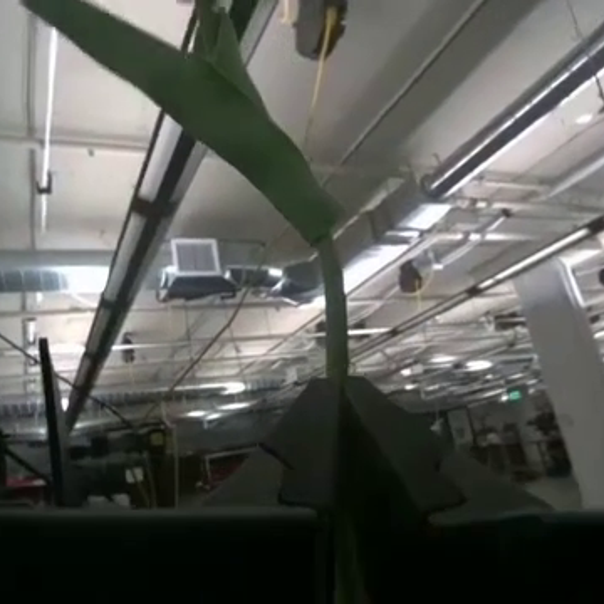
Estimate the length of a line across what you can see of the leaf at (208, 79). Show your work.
Actual size ≈ 2.2 cm
Endpoints: (175, 120), (238, 45)
Size in the image = √((238 − 175)² + (120 − 45)²) = 98 px
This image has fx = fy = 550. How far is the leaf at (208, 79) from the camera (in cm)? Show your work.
Depth = focal length × actual size ÷ size in the image = 550 × 2.2 ÷ 98 = 12.3 cm
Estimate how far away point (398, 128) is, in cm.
342.5
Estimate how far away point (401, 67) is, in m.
2.96
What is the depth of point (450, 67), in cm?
300.8
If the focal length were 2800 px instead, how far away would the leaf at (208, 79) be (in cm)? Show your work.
Depth = focal length × actual size ÷ size in the image = 2800 × 2.2 ÷ 98 = 62.9 cm
